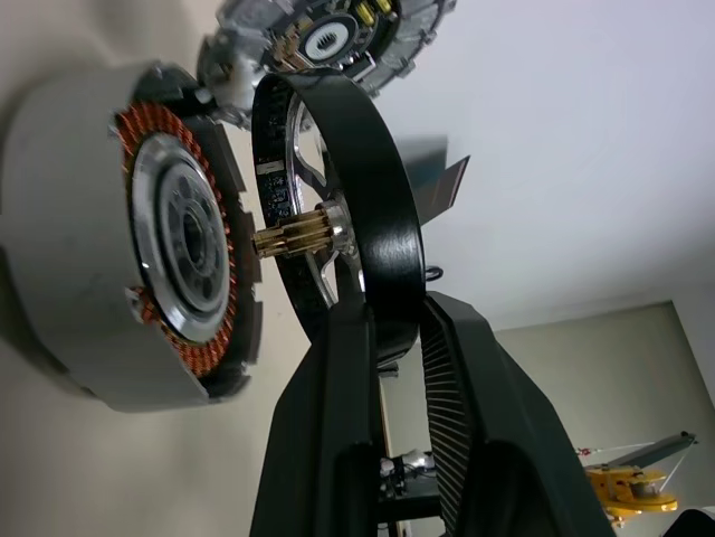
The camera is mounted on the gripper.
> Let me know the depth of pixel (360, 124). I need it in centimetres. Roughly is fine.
The depth is 9 centimetres.
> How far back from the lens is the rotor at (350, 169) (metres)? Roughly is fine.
Maybe 0.09 metres.
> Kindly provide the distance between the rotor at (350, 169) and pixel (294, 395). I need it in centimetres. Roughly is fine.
Approximately 5 centimetres.
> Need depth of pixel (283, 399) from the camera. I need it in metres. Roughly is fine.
It's roughly 0.07 metres from the lens.
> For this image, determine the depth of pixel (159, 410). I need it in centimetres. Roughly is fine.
About 11 centimetres.
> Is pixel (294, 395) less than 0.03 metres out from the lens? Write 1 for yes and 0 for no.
0
